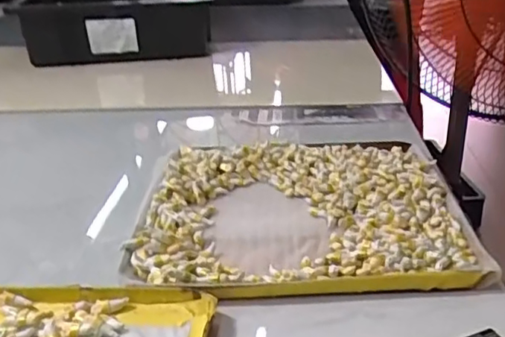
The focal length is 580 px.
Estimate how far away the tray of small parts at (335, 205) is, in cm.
45.7
